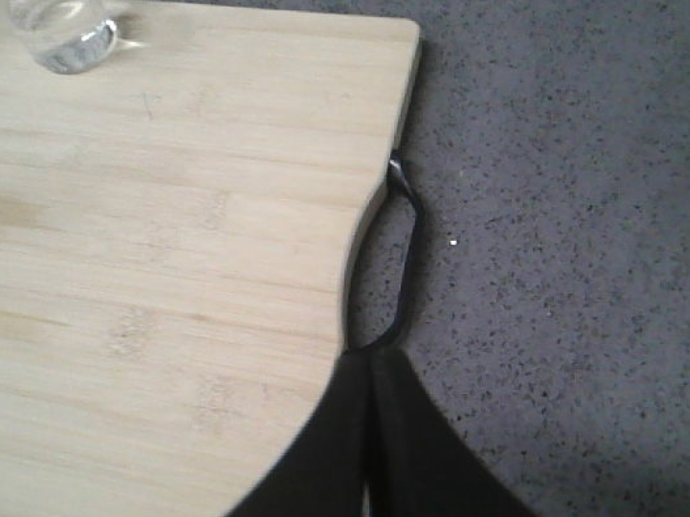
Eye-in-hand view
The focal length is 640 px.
Query: Of the two, pixel x=612, y=17 and pixel x=109, y=334, which is closest to the camera?
A: pixel x=109, y=334 B: pixel x=612, y=17
Result: A
Query: Between pixel x=135, y=90 and pixel x=629, y=198, which is further from where the shot was taken?
A: pixel x=135, y=90 B: pixel x=629, y=198
Result: A
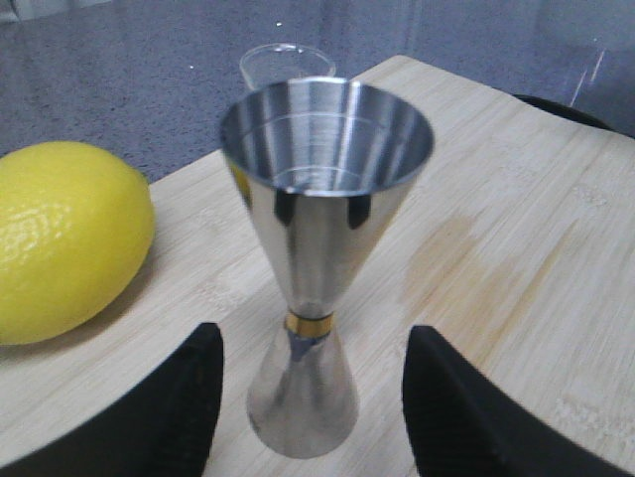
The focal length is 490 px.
Query: Of the two, pixel x=489, y=413 and pixel x=272, y=408, which is closest to the camera?
A: pixel x=489, y=413 B: pixel x=272, y=408
Result: A
Query: Between pixel x=434, y=96 and pixel x=244, y=151, which is further from where the shot was taken?
A: pixel x=244, y=151 B: pixel x=434, y=96
Result: B
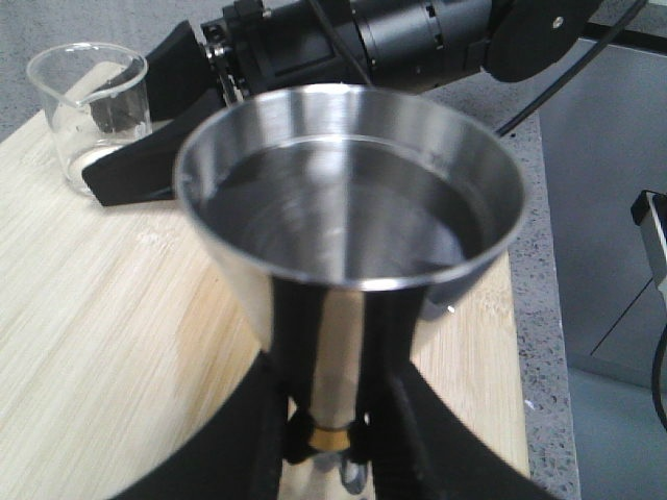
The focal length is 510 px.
Query: Of the two, pixel x=184, y=275 and pixel x=329, y=350, which is closest to the camera?
A: pixel x=329, y=350 B: pixel x=184, y=275
Result: A
Query: Between pixel x=225, y=310 and pixel x=644, y=113, which is further from where the shot was taken?
A: pixel x=225, y=310 B: pixel x=644, y=113
Result: B
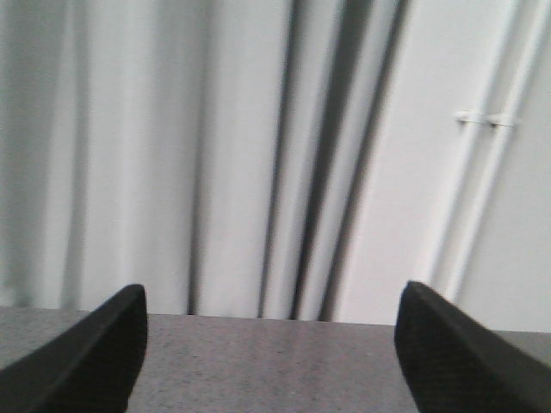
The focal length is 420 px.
Query: Of the two, pixel x=428, y=371 and pixel x=6, y=38, which is closest to the camera?
A: pixel x=6, y=38 B: pixel x=428, y=371
Result: B
Query: Between pixel x=333, y=15 and pixel x=287, y=296, which is further from where the shot was taken?
A: pixel x=333, y=15 B: pixel x=287, y=296
Result: B
